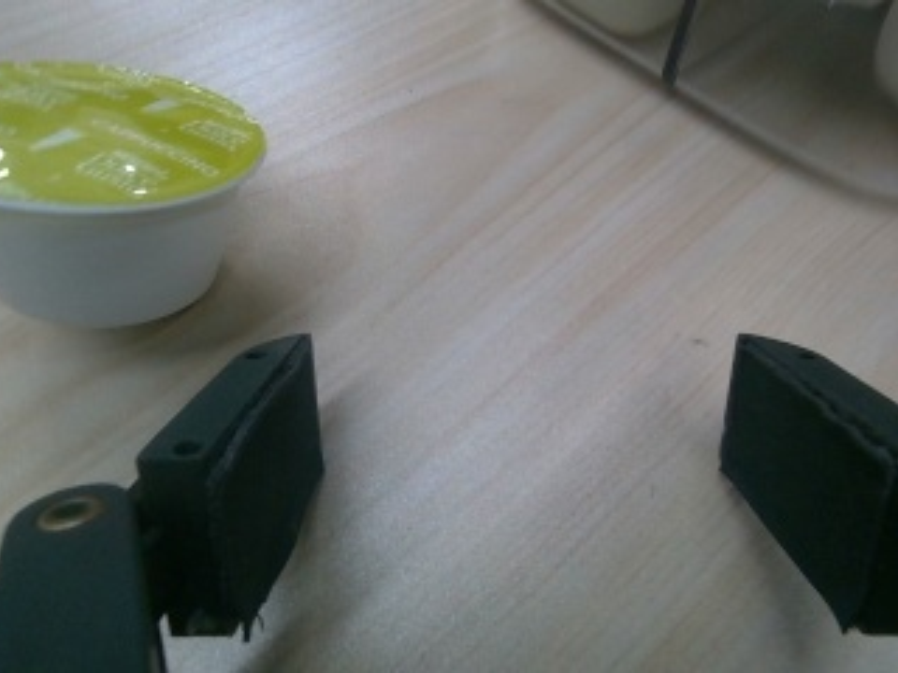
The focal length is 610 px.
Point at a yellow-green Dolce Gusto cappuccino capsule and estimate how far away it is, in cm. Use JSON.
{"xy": [79, 161], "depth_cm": 9.2}
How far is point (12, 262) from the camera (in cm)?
9.5
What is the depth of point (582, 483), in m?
0.108
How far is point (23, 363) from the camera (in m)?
0.118
